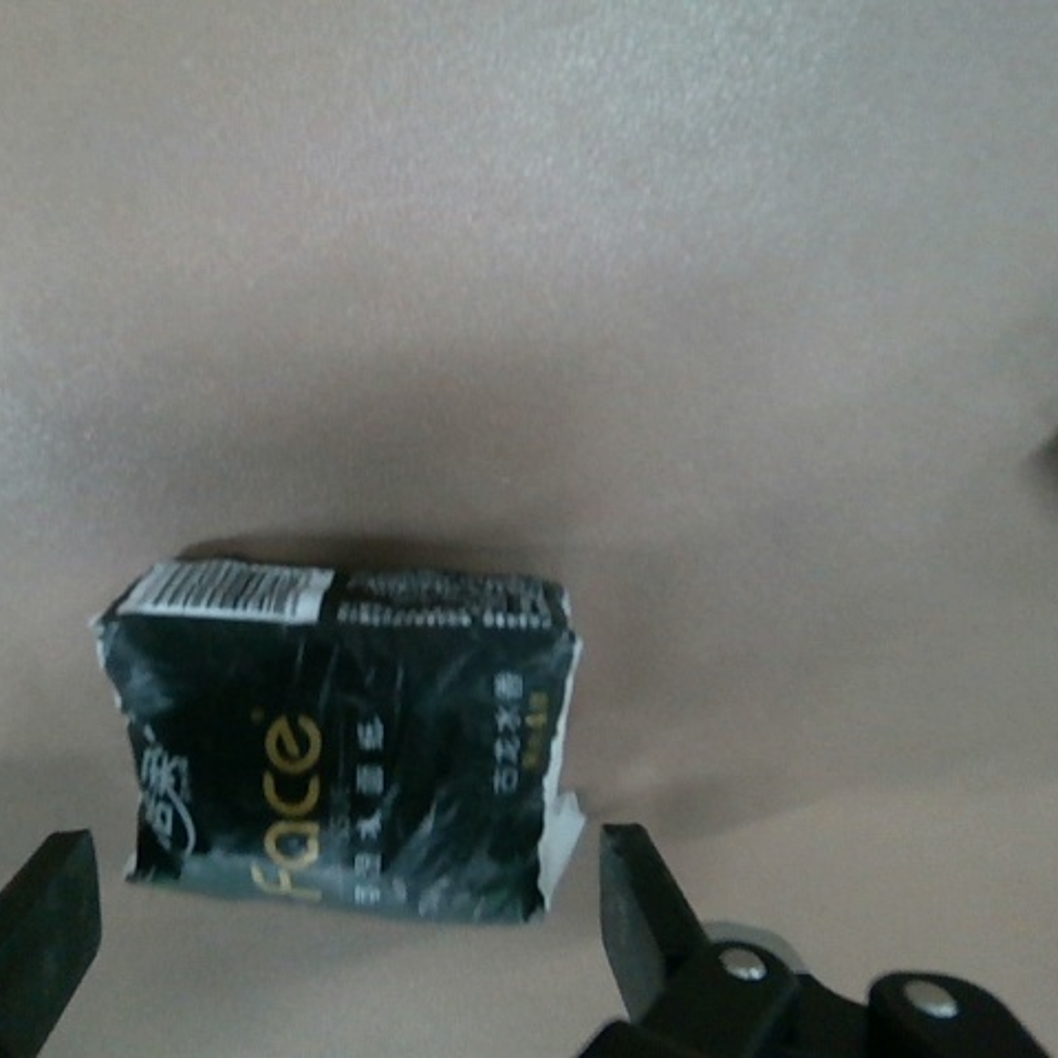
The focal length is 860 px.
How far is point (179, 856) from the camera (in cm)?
13.9
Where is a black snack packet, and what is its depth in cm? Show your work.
Location: (344, 732)
Edges: (129, 728), (559, 751)
Size in the image = sqrt((559 - 129)^2 + (751 - 728)^2) = 431 px
Physical size: about 6.6 cm
Depth = focal length * physical size / size in the image = 860 * 6.6 / 431 = 13.2 cm
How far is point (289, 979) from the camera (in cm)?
17.9
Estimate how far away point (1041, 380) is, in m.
0.131
